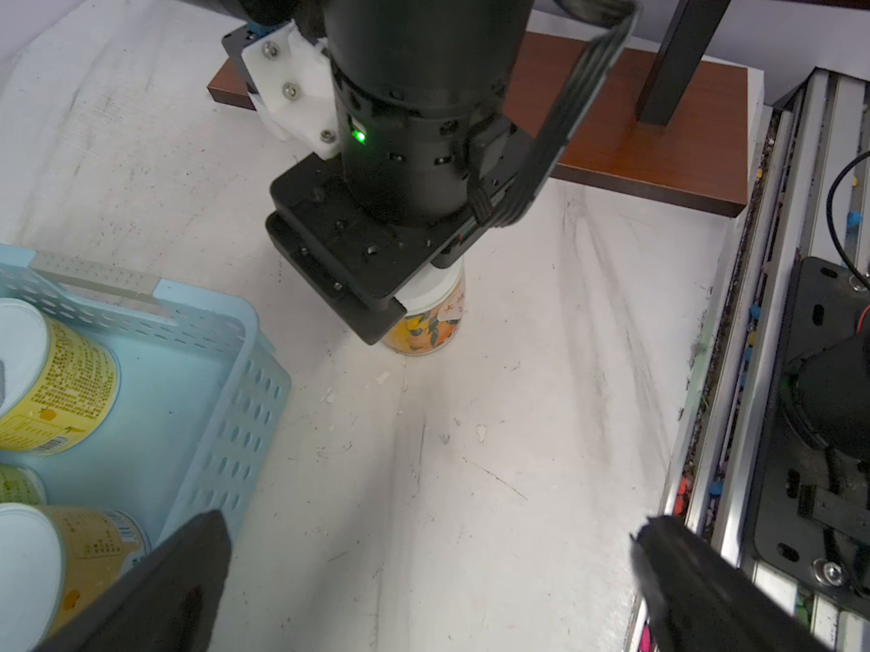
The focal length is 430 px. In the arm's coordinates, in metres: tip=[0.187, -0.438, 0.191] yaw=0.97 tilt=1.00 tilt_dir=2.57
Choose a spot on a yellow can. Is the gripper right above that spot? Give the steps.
Yellow can: pixel (6, 383)
Spot straight below the gripper: (454, 554)
Error right in the picture: about -0.242 m
Error up in the picture: about 0.077 m
Picture right, in the arm's axes = (cos(yaw), sin(yaw)) = (cos(0.97), sin(0.97)) = (0.565, 0.825)
Picture up, in the arm's axes = (-sin(yaw), cos(yaw)) = (-0.825, 0.565)
Move = error right * picture right + error up * picture up = -0.242 * (0.565, 0.825) + 0.077 * (-0.825, 0.565) = (-0.200, -0.156) m
Goal = tip + move = (0.187, -0.438) + (-0.200, -0.156) = (-0.013, -0.594) m
Distance to move = sqrt((-0.200)^2 + (-0.156)^2) = 0.254 m
Lined up (within 0.02 m)? 0.254 >= 0.02, so no
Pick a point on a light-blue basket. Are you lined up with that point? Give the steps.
Light-blue basket: pixel (171, 456)
Spot straight below the gripper: (454, 554)
Error right in the picture: about -0.178 m
Error up in the picture: about 0.051 m
Picture right, in the arm's axes = (cos(yaw), sin(yaw)) = (cos(0.97), sin(0.97)) = (0.565, 0.825)
Picture up, in the arm's axes = (-sin(yaw), cos(yaw)) = (-0.825, 0.565)
Move = error right * picture right + error up * picture up = -0.178 * (0.565, 0.825) + 0.051 * (-0.825, 0.565) = (-0.143, -0.118) m
Goal = tip + move = (0.187, -0.438) + (-0.143, -0.118) = (0.044, -0.556) m
Distance to move = sqrt((-0.143)^2 + (-0.118)^2) = 0.185 m
Lined up (within 0.02 m)? 0.185 >= 0.02, so no
